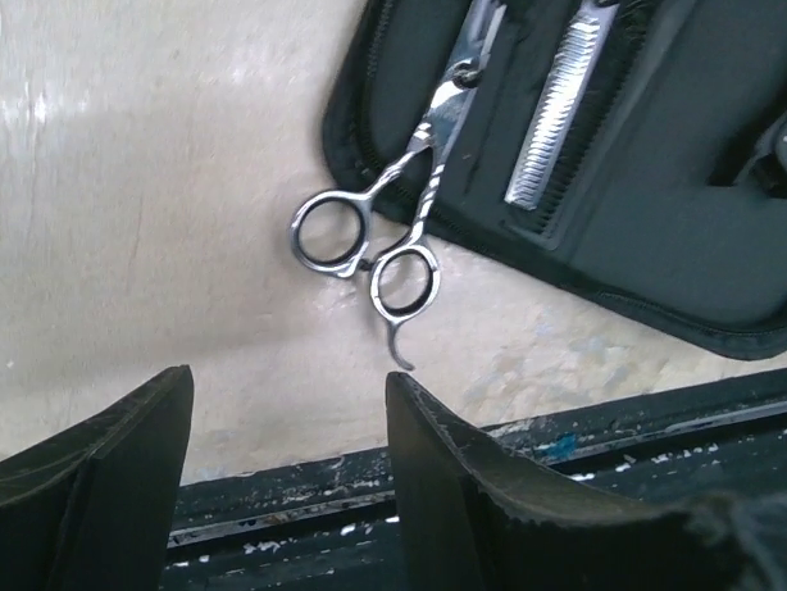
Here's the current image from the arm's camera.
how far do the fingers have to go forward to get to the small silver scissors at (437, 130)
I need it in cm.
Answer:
7.7 cm
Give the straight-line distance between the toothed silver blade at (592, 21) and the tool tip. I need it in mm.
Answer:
152 mm
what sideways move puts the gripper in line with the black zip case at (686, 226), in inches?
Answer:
right 5.6 in
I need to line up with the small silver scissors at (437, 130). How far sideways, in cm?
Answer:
right 4.7 cm
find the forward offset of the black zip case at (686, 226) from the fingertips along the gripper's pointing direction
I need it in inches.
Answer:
2.7 in
